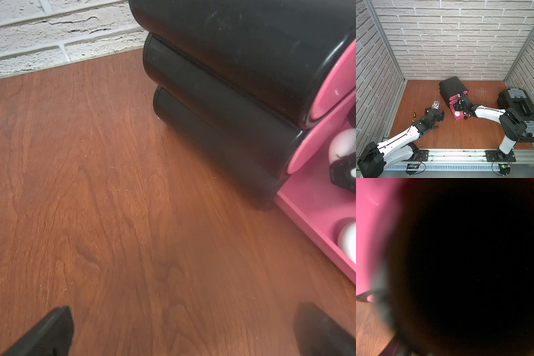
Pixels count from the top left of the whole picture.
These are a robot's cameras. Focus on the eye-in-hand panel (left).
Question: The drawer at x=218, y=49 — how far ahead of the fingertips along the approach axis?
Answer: 12.4 centimeters

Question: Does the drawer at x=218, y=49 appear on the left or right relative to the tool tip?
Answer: right

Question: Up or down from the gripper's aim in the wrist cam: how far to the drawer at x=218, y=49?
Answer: 8.7 centimeters up

